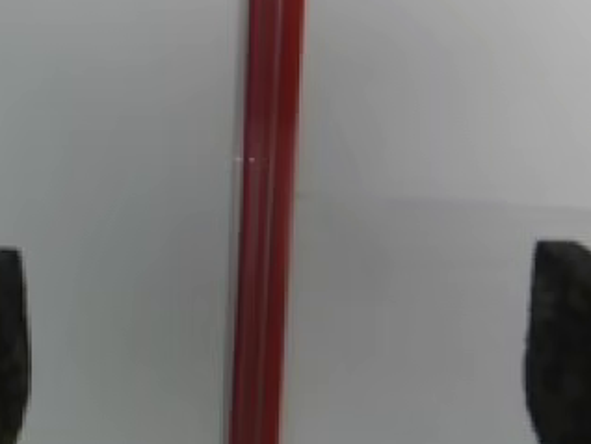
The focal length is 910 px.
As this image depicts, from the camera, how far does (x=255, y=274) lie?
7.60 inches

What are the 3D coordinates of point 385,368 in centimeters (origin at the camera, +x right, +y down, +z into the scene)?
(1.9, 3.1, 20.0)

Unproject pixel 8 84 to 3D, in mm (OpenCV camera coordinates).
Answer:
(-58, -28, 181)

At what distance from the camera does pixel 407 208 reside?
0.186 meters

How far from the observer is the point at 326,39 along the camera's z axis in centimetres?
17.4

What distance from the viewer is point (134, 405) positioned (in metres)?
0.207

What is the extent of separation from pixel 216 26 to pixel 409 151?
4.6cm

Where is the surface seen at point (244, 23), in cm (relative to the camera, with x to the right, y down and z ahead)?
(-1.0, -3.8, 17.3)

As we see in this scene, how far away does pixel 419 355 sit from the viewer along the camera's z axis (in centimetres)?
19.9

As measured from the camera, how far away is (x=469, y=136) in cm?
18.0

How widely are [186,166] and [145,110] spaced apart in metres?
0.014

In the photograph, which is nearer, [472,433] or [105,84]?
[105,84]

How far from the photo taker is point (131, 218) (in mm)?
190

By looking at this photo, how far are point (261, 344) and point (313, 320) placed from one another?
1.3cm

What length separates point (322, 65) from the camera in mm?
176

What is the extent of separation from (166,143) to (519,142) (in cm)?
7.0

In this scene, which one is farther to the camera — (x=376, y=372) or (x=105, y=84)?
(x=376, y=372)

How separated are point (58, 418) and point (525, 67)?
0.414 ft

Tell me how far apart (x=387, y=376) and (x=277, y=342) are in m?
0.024

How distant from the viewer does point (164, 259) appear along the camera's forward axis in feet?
0.634

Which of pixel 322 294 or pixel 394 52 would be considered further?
pixel 322 294
